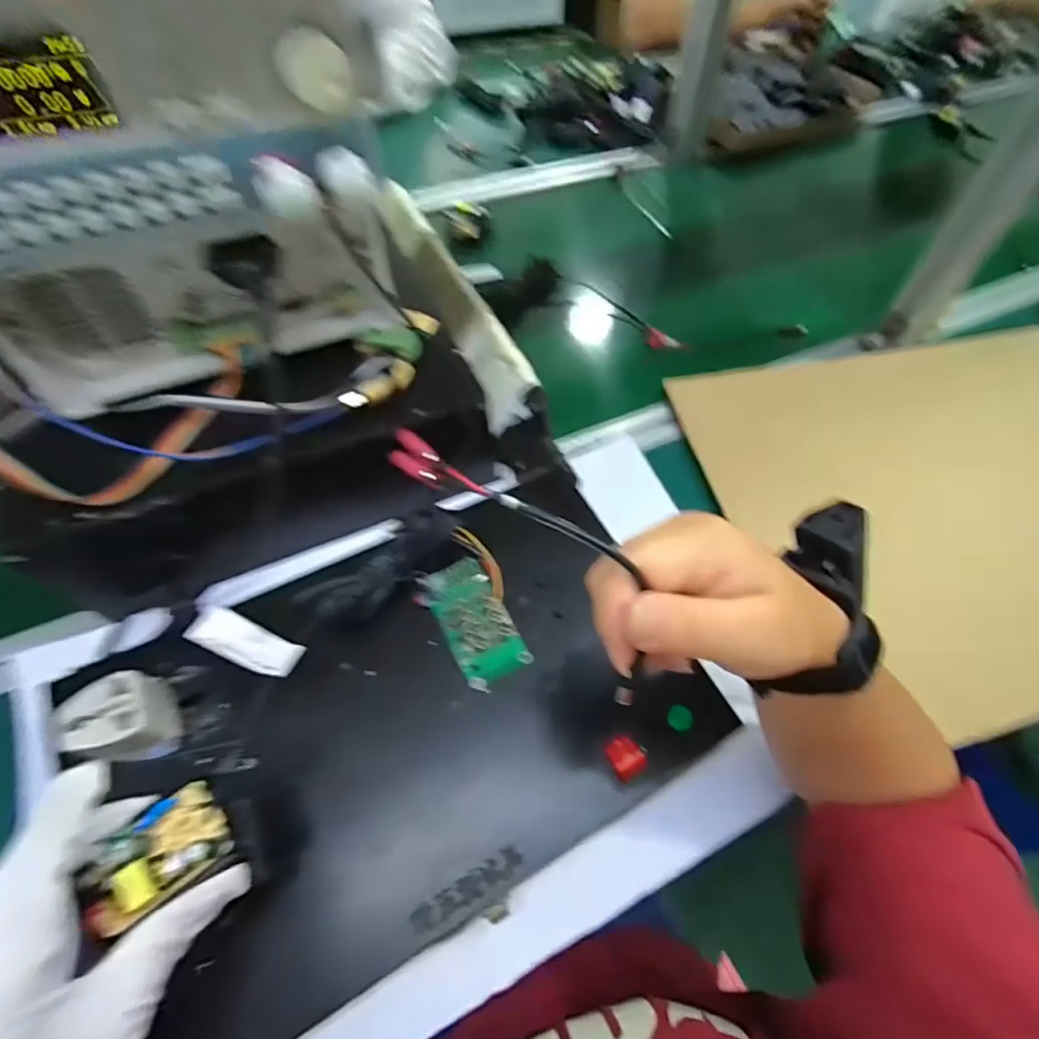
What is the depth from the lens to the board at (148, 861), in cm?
22.7
